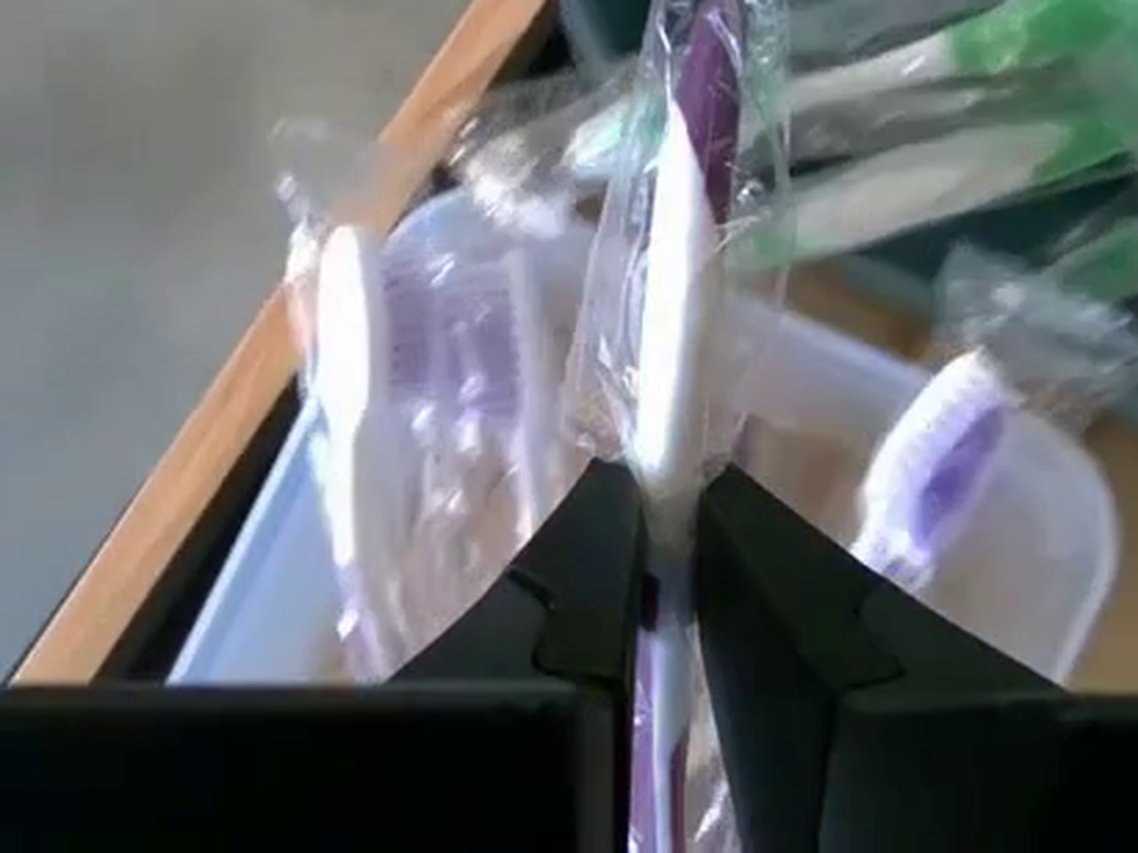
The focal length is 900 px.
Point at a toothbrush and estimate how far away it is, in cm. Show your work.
Pixel: (690, 206)
Edges: (651, 698), (705, 2)
Apparent size = √((705 - 651)² + (698 - 2)²) = 698 px
True size ≈ 7.7 cm
Depth = focal length · true size / apparent size = 900 · 7.7 / 698 = 9.9 cm
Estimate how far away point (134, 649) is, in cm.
19.7
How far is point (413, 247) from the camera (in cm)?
13.4
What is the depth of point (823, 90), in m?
0.136
